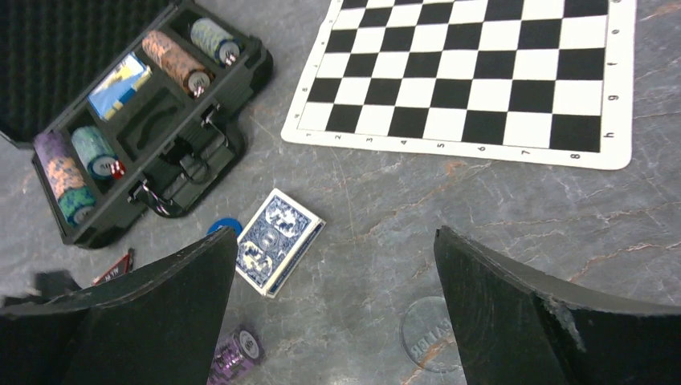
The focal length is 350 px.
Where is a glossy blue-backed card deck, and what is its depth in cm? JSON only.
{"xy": [282, 228], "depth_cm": 34.1}
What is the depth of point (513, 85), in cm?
33.4
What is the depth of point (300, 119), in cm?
41.1
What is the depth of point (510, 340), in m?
0.084
